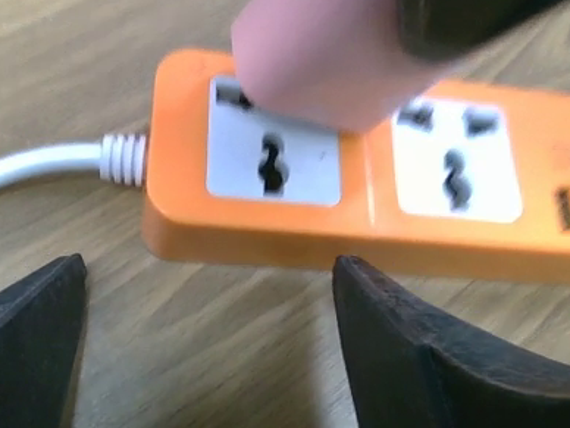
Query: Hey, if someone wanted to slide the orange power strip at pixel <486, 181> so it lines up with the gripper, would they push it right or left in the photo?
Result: left
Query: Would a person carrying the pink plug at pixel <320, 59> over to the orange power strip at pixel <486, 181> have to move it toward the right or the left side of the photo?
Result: right
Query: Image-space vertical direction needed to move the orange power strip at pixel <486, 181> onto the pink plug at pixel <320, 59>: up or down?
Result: up
